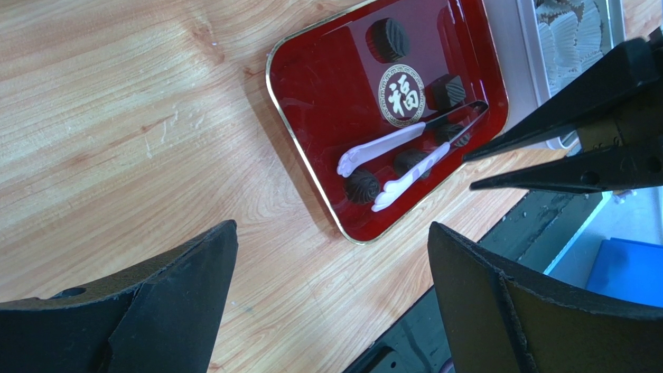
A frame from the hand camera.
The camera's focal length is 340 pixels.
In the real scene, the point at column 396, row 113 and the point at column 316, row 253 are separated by 13.9 centimeters, point to point.
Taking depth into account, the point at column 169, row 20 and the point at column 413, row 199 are 22.9 centimeters apart.
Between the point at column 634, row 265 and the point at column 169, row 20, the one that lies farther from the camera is the point at column 634, row 265.
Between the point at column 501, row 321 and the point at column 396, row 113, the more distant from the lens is the point at column 396, row 113.
